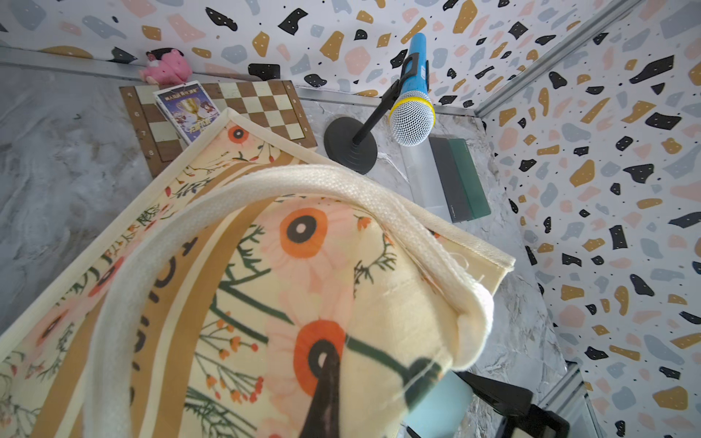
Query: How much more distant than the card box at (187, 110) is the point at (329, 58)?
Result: ~132 millimeters
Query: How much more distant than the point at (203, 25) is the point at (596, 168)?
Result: ~251 millimeters
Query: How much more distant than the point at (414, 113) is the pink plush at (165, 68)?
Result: ~73 millimeters
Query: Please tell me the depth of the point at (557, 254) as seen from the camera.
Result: ~682 millimeters
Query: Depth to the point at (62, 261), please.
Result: ~268 millimeters
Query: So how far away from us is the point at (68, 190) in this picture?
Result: ~284 millimeters
